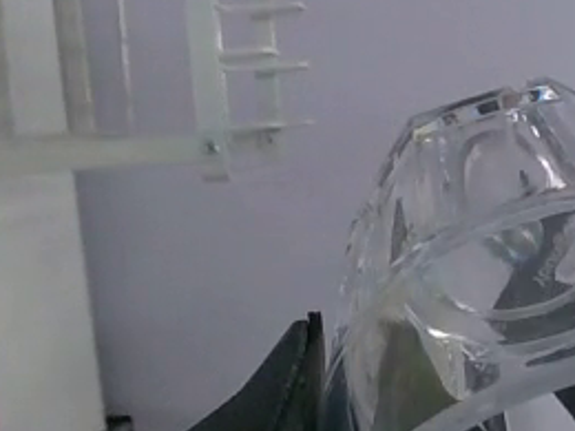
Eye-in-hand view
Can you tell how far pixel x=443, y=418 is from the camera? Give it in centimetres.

9

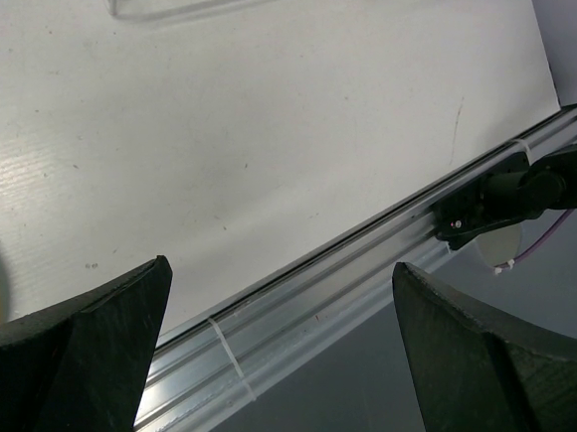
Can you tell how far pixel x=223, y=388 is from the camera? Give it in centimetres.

37

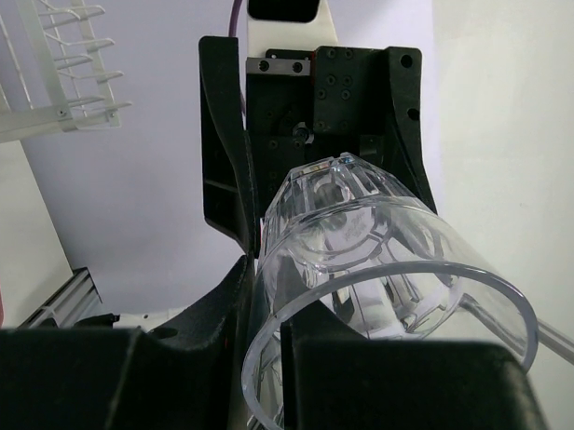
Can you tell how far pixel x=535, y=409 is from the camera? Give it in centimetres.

3

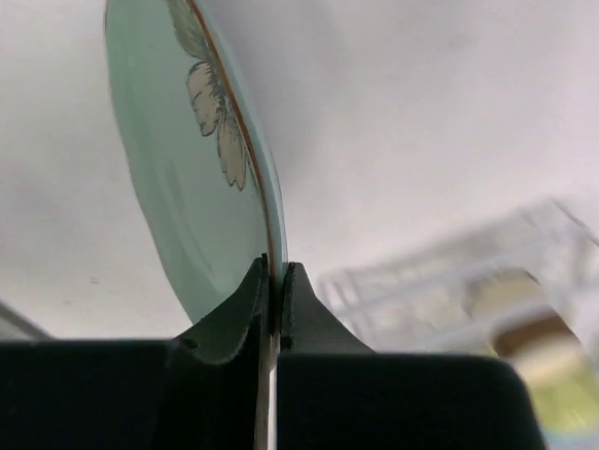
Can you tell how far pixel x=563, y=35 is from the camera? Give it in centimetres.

29

